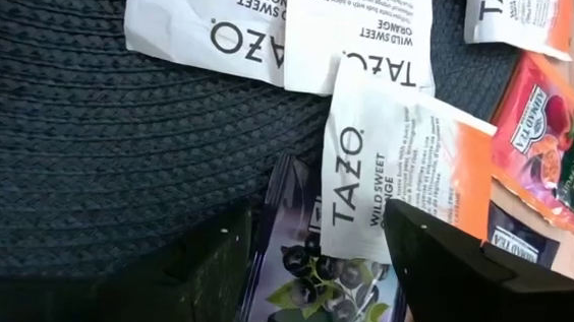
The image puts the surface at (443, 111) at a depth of 13 cm.
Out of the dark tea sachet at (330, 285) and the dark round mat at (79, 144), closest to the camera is the dark round mat.
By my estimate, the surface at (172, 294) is 5 cm from the camera.
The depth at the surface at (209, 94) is 10 cm.
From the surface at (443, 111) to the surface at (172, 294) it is 12 cm.
